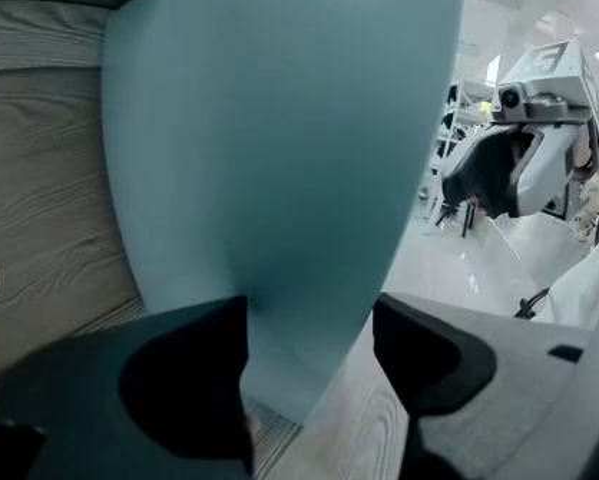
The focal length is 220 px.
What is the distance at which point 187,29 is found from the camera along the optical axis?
0.049 metres

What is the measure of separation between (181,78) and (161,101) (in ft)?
0.048

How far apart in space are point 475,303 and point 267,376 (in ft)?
6.185

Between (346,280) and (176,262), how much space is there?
83 millimetres

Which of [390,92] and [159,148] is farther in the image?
[159,148]

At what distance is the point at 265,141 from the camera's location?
2.41 inches

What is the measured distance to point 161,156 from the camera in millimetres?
79

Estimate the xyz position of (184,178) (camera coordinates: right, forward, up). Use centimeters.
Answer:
(-4.7, 7.9, 2.3)

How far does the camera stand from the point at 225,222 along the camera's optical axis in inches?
3.20

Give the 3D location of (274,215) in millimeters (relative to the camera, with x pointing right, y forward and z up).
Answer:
(-8, 73, 8)

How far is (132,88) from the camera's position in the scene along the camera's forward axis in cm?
6.9

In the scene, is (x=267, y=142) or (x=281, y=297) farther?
(x=281, y=297)

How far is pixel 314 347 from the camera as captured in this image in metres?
0.099

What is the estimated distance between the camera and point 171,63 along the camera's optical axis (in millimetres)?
58

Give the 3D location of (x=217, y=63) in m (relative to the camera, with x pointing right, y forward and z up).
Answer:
(-0.028, 0.053, 0.056)

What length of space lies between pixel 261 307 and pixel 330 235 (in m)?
0.048

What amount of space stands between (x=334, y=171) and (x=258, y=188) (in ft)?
0.086

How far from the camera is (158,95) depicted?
0.066 meters

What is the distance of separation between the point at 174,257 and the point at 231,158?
6.5 cm

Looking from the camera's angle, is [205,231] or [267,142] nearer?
[267,142]

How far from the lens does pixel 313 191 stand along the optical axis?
6.5cm
